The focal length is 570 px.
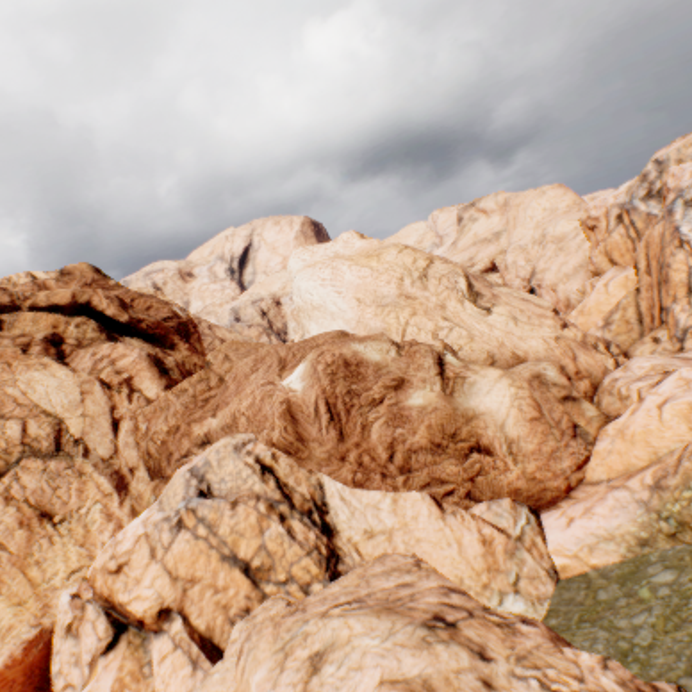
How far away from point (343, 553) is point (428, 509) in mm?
4783

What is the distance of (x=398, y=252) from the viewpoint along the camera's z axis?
131 feet

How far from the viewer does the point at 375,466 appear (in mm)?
29019

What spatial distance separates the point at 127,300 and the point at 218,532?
3029 centimetres

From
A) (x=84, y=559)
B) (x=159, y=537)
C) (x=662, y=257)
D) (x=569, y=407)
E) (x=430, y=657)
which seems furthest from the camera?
(x=662, y=257)

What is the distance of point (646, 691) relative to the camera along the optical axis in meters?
6.11

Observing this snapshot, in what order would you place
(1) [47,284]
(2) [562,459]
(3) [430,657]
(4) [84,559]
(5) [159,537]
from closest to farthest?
(3) [430,657], (5) [159,537], (4) [84,559], (2) [562,459], (1) [47,284]

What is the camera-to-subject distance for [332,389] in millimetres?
29413

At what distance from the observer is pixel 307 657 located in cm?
712

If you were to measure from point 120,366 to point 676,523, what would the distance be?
32.6m

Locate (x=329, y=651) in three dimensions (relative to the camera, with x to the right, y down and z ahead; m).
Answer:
(-0.23, 3.54, 6.97)

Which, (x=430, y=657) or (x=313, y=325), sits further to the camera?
(x=313, y=325)

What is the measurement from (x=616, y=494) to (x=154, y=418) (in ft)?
84.1

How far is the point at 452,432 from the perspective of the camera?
2984cm

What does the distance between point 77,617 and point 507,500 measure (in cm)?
2095

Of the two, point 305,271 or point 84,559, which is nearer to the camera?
point 84,559

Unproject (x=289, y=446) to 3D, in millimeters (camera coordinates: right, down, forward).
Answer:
(-2915, 4976, 29068)

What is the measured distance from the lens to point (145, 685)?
23.4 meters

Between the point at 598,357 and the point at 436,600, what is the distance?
34.3 metres

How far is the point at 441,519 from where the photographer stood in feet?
92.4

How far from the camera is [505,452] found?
30.1 metres

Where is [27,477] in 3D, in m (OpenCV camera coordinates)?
(-16.68, 6.78, 29.50)

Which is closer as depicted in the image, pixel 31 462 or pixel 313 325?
pixel 31 462
